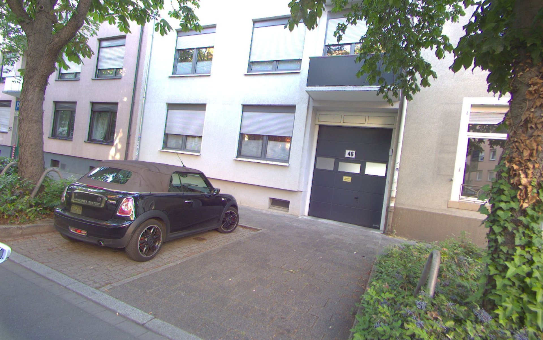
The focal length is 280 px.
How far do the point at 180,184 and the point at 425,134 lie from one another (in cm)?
655

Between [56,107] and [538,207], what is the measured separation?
759 inches

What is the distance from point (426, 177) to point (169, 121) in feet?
31.8

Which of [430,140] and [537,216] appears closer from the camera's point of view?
[537,216]

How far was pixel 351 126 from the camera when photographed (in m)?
8.97

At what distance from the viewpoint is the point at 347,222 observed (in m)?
9.08

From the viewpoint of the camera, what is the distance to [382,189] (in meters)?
8.67

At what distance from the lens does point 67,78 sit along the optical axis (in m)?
14.8

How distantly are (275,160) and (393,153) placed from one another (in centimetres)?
372

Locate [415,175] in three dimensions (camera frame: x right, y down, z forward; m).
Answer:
(3.96, -0.06, 7.73)

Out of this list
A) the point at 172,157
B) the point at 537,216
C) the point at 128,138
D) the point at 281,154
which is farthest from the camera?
the point at 128,138

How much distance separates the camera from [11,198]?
4692mm

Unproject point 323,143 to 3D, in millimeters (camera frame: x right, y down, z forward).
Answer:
(1717, -1107, 9517)

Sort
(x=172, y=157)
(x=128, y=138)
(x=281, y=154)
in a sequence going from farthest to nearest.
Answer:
(x=128, y=138) > (x=172, y=157) > (x=281, y=154)

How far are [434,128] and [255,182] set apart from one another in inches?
222

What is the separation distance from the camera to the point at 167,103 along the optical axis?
11.6 metres

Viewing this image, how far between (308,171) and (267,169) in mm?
1406

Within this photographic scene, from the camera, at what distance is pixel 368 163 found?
351 inches

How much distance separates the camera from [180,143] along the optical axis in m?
11.5

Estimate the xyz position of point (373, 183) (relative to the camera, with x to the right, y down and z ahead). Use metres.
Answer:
(3.18, 0.18, 8.80)

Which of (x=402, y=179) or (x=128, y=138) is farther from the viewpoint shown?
(x=128, y=138)

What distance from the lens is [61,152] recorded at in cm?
1460

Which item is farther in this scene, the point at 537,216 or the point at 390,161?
the point at 390,161
